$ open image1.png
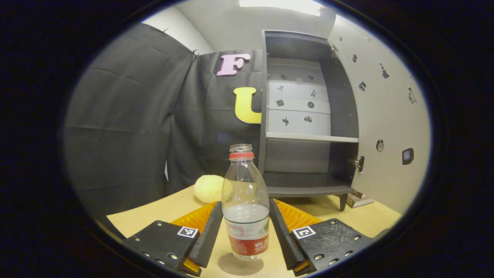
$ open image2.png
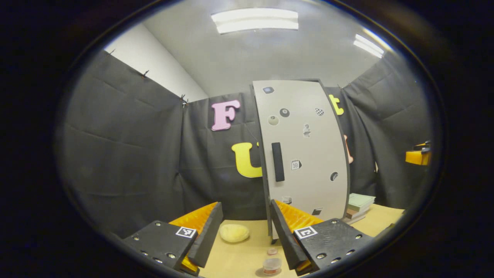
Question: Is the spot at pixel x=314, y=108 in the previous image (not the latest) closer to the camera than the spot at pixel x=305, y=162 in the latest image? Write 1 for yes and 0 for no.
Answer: 0

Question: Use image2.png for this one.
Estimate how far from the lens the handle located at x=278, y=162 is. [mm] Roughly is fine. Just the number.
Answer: 108

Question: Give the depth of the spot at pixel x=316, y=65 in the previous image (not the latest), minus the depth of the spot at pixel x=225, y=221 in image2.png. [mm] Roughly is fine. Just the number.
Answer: -50

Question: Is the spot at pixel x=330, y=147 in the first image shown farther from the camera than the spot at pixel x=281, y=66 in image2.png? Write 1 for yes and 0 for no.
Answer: 0

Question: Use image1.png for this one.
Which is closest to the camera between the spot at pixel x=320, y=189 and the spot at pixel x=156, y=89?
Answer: spot at pixel x=320, y=189

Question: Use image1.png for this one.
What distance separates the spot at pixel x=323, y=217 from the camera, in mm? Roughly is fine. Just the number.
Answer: 78

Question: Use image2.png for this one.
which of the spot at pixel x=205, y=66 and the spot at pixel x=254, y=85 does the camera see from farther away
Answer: spot at pixel x=205, y=66

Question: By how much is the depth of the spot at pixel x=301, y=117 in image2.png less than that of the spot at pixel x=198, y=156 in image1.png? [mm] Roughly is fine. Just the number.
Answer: 69

